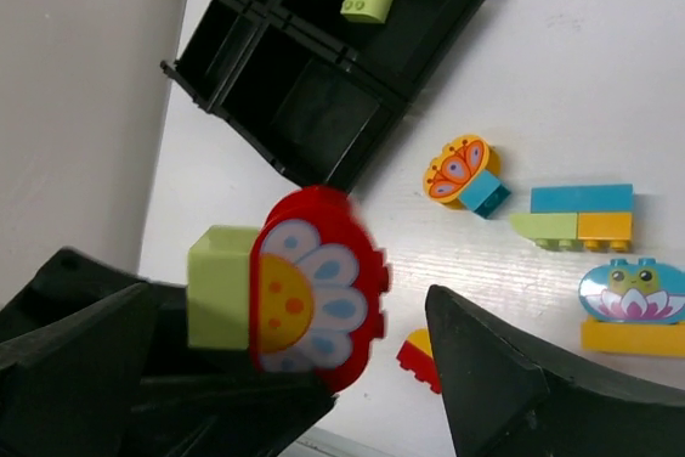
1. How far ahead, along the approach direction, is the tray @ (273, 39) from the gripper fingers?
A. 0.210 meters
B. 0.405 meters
B
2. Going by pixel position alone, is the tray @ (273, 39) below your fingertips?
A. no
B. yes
A
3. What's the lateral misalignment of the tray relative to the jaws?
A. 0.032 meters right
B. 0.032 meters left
B
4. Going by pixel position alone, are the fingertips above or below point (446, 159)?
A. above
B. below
B
